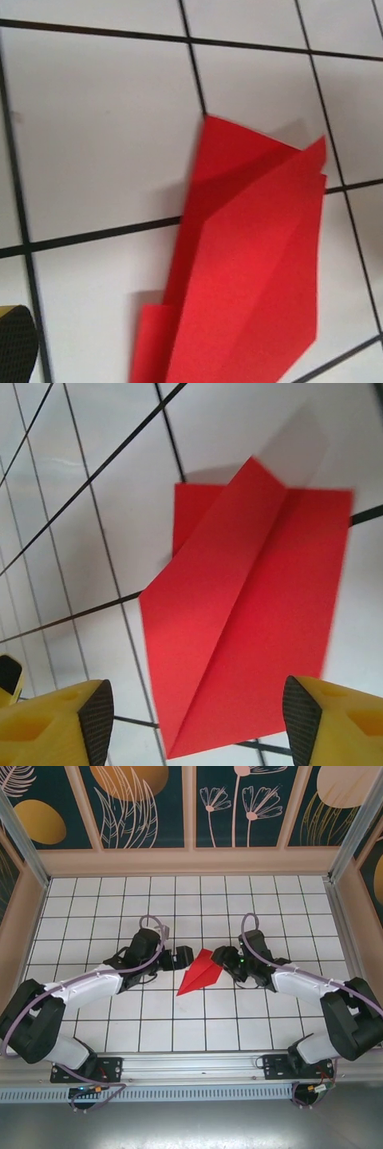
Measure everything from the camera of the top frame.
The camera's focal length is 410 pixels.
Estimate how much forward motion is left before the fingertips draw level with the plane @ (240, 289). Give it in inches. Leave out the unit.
3.5
